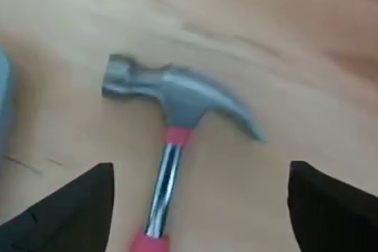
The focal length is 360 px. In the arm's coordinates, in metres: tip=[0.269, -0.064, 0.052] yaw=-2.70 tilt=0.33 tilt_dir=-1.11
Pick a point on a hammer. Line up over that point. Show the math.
Hammer: pixel (163, 194)
Going straight down, the gripper lands at: (186, 151)
Gap right in the picture ≈ -0.010 m
Gap up in the picture ≈ -0.021 m
Picture right, in the arm's axes = (cos(yaw), sin(yaw)) = (cos(-2.70), sin(-2.70)) = (-0.904, -0.427)
Picture up, in the arm's axes = (-sin(yaw), cos(yaw)) = (0.427, -0.904)
Move = gap right × picture right + gap up × picture up = -0.010 × (-0.904, -0.427) + (-0.021) × (0.427, -0.904) = (0.000, 0.023) m
New position = tip + move = (0.269, -0.064) + (0.000, 0.023) = (0.269, -0.041) m
Length of the move = √(0.000² + 0.023²) = 0.023 m
Already lined up (within 0.02 m)? 0.023 ≥ 0.02, so no
